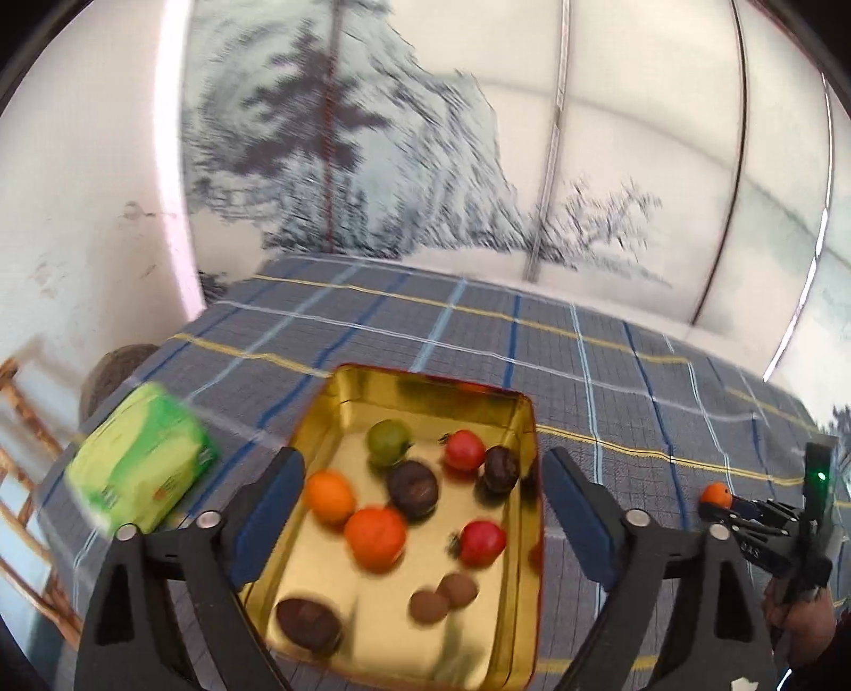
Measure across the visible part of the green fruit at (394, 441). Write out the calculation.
Actual span ≈ 3.4 cm
Edge pixels: (367, 446), (411, 439)
Span in pixels = √((411 - 367)² + (446 - 439)²) = 45 px
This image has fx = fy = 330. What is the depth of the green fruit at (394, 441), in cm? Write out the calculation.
Distance from the camera = focal length × actual span / span in pixels = 330 × 3.4 / 45 = 24.9 cm
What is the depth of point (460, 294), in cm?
54.4
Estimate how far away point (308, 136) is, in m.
0.586
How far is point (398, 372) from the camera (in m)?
0.290
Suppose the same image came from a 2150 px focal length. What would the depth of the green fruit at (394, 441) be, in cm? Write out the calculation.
Distance from the camera = focal length × actual span / span in pixels = 2150 × 3.4 / 45 = 162.4 cm
